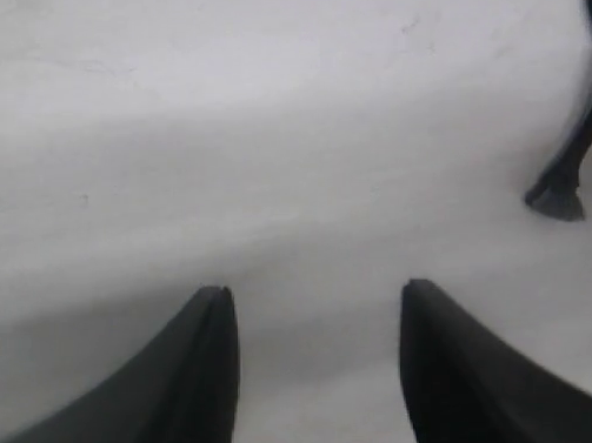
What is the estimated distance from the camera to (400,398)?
0.239 metres

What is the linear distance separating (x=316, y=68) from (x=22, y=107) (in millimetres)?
103

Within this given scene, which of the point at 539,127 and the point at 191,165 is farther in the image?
the point at 539,127

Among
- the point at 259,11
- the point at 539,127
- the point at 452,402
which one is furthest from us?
the point at 539,127

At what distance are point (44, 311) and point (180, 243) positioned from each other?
0.170 feet

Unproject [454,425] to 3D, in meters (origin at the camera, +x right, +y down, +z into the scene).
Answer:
(0.023, 0.029, 0.085)

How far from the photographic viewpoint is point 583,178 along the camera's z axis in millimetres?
242

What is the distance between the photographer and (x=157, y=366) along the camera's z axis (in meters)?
0.086

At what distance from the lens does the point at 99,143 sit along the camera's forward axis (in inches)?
8.10

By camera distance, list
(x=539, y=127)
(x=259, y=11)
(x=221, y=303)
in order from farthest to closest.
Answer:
(x=539, y=127)
(x=259, y=11)
(x=221, y=303)

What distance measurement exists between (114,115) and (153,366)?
140 millimetres

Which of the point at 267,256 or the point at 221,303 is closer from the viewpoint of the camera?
the point at 221,303

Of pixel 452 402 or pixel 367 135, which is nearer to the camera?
pixel 452 402

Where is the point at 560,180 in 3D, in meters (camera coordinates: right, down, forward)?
(0.110, -0.017, 0.239)

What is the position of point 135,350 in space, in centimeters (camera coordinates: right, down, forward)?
(-5.8, 4.7, 21.7)

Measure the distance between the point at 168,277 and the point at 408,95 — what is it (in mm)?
115

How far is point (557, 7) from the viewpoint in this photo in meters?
0.230

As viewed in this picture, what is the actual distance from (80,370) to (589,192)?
0.214 meters

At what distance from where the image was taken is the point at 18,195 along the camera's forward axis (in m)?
0.203

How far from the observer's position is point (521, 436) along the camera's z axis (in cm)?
6.3

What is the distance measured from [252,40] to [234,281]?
0.090 m

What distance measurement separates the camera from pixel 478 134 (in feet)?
0.759

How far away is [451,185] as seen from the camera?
9.14 inches
